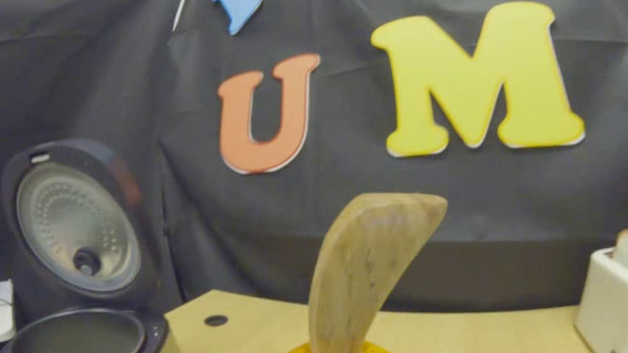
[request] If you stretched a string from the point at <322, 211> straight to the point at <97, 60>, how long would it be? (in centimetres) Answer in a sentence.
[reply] In the real scene, the point at <322, 211> and the point at <97, 60> are separated by 87.3 cm, point to point.
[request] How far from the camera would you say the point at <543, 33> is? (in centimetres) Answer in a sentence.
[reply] In camera coordinates, the point at <543, 33> has a depth of 42.2 cm.
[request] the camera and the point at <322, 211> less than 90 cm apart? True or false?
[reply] True.
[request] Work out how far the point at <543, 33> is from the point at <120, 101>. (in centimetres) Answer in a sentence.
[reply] As the crow flies, the point at <543, 33> to the point at <120, 101> is 111.7 cm.
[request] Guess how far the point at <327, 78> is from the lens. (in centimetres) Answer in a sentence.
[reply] The point at <327, 78> has a depth from the camera of 69.9 cm.
